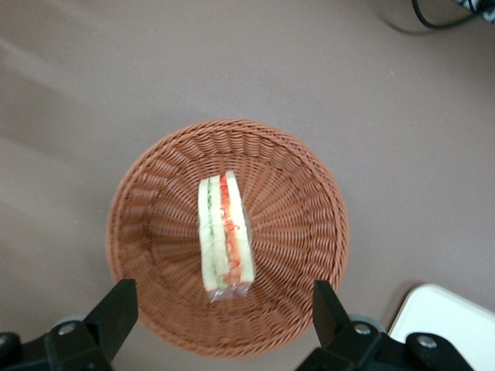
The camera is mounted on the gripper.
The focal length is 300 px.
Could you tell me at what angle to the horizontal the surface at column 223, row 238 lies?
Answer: Around 34 degrees
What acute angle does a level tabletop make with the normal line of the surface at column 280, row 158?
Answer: Around 27 degrees
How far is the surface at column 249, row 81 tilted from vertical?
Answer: Around 90 degrees
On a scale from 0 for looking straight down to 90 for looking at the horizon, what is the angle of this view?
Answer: Around 3 degrees
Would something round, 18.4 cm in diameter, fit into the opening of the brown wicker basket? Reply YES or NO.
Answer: YES
